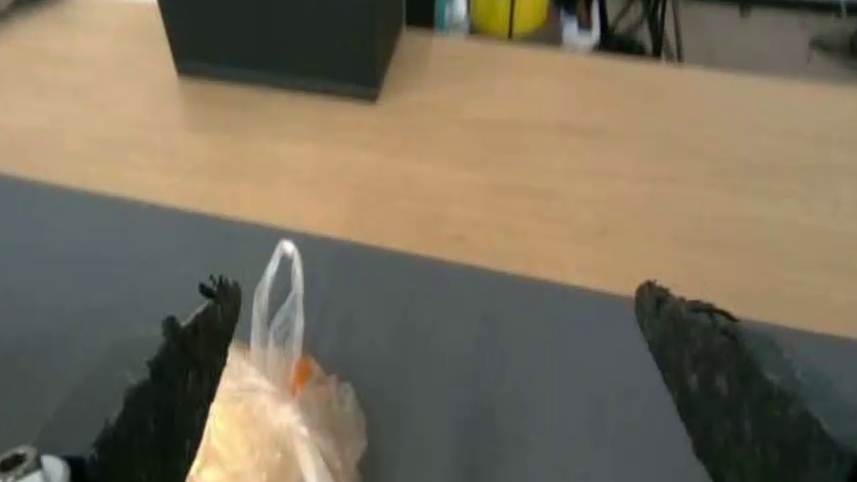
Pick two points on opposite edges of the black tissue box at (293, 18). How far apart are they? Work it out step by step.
Actual span: about 22.5 cm
Endpoints: (164, 18), (402, 18)
Span in the image = 402 - 164 = 238 px
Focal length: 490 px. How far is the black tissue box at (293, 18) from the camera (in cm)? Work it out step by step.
Depth = focal length * actual span / span in the image = 490 * 22.5 / 238 = 46.3 cm
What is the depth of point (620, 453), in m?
0.278
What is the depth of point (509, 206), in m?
0.385
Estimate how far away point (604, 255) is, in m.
0.359
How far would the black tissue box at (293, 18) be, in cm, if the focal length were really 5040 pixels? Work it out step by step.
Depth = focal length * actual span / span in the image = 5040 * 22.5 / 238 = 476.5 cm
